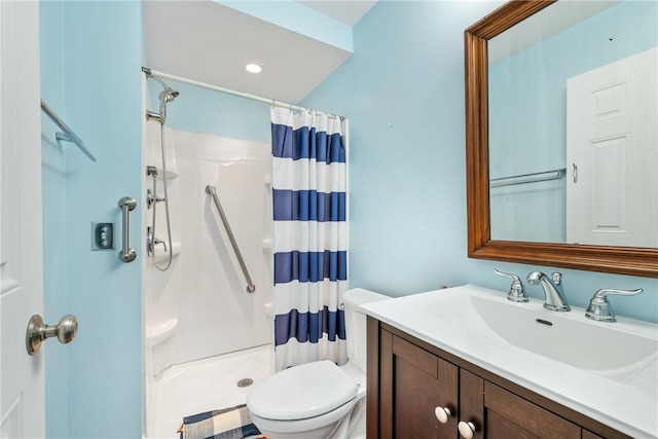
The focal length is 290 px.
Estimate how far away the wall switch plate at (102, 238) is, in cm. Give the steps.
Endpoints: (102, 222), (102, 250)
Real span ≈ 11.6 cm
Span in the image = 250 - 222 = 28 px
Distance = focal length * real span / span in the image = 290 * 11.6 / 28 = 120.1 cm
